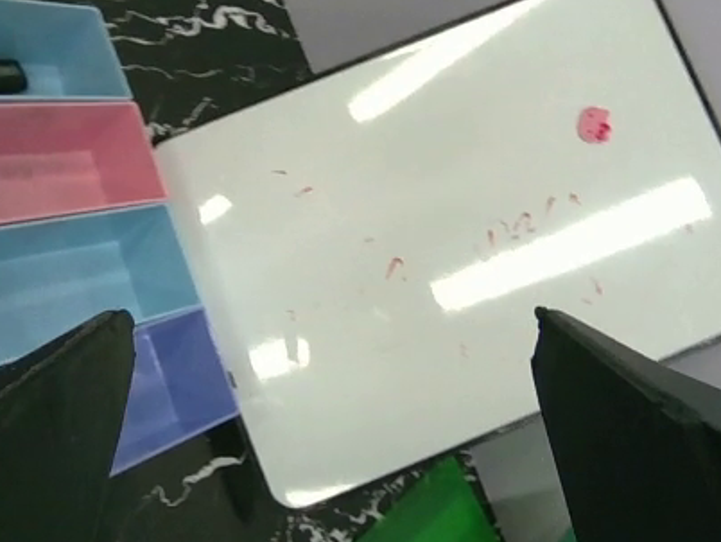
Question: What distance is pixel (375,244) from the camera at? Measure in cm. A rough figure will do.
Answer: 52 cm

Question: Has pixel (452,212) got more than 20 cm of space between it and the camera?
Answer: yes

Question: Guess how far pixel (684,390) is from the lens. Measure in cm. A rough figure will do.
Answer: 10 cm

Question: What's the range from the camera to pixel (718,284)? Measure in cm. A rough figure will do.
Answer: 53 cm

